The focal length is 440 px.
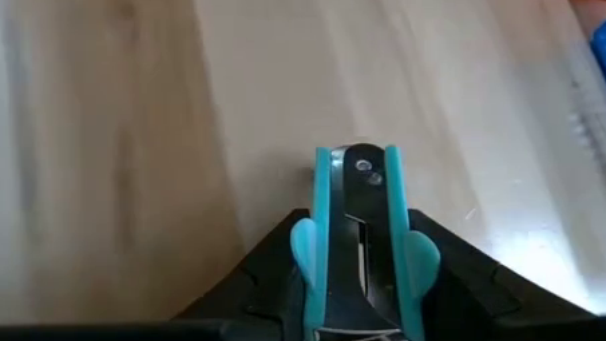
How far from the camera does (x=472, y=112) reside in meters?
0.158

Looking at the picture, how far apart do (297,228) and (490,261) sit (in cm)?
3.6

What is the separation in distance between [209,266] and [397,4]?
0.378ft

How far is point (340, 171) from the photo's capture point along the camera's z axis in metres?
0.108

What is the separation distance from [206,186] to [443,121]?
8.8cm

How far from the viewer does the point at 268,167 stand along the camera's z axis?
0.367ft

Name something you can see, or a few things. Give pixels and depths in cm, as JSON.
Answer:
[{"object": "teal staple remover", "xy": [357, 246], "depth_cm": 9.1}]

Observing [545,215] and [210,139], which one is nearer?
[210,139]

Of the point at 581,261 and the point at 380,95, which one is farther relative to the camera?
the point at 581,261

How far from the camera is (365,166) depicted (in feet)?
0.361

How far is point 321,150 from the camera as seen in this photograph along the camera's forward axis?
11.3 centimetres

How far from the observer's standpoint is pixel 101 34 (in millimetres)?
101

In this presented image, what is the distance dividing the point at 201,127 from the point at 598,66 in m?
0.220

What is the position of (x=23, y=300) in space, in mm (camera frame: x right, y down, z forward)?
(-51, 23, 81)

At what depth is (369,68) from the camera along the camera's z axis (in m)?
0.139

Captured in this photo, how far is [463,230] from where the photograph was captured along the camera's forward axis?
0.455 feet

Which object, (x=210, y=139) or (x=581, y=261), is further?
(x=581, y=261)

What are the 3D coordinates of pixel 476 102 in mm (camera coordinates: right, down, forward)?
(66, -26, 161)
